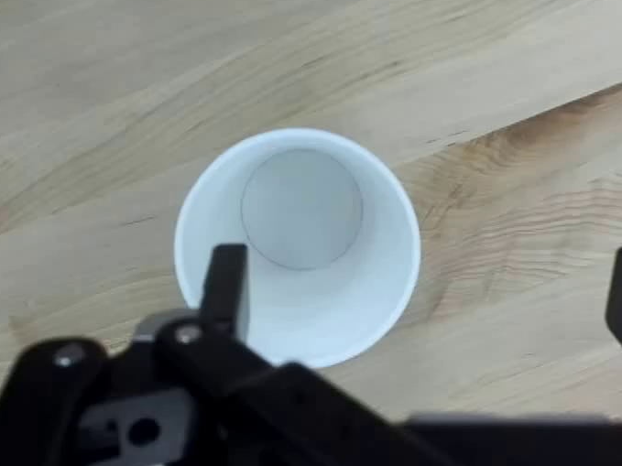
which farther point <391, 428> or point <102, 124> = point <102, 124>
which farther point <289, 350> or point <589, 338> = point <589, 338>
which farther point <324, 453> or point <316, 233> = point <316, 233>
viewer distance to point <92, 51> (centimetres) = 33.3
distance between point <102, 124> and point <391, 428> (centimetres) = 28.9
